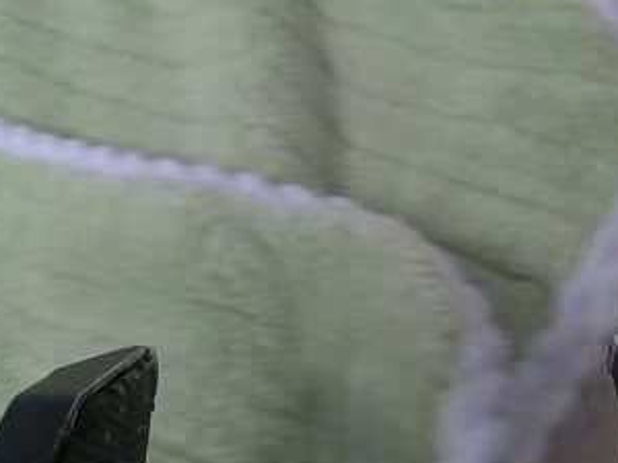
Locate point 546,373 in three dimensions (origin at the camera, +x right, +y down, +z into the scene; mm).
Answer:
(34, 21, 116)

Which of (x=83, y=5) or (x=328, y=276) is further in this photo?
(x=83, y=5)

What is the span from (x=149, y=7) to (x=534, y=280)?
0.107 meters

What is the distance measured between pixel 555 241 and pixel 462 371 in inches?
1.16

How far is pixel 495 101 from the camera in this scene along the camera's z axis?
14.6cm

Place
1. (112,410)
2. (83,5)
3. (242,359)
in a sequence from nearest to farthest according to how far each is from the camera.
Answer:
(112,410), (242,359), (83,5)

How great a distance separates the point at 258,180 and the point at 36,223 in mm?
44

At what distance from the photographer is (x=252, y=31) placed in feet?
0.556

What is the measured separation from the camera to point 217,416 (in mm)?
118

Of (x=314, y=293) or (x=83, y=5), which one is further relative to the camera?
(x=83, y=5)

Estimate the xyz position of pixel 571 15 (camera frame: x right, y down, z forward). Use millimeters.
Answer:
(48, -39, 153)

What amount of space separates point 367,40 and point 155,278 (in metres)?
0.064

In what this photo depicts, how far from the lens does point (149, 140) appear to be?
0.517ft

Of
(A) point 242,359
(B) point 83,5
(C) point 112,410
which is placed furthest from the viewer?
(B) point 83,5

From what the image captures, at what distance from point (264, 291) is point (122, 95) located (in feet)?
0.203

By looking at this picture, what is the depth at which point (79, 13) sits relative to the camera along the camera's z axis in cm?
18.6

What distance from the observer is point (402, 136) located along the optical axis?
0.476 feet

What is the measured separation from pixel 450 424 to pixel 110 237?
6.8 centimetres

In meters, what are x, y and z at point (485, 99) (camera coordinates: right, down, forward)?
(0.031, -0.023, 0.147)

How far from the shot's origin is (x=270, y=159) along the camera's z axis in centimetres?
14.6

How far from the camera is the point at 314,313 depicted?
4.93 inches

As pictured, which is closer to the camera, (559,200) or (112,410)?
(112,410)

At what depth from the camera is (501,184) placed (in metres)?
0.138
